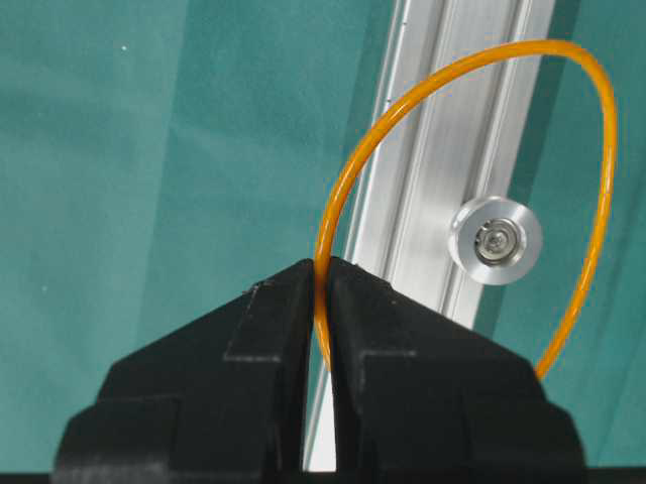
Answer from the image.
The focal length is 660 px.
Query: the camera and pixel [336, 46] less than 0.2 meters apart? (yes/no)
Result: No
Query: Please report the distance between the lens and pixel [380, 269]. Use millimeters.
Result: 297 millimeters
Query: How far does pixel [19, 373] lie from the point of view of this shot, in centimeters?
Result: 32.7 centimeters
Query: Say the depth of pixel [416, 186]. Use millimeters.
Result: 288 millimeters
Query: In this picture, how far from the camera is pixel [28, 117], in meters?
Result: 0.299 meters
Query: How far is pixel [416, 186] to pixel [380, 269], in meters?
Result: 0.041 meters
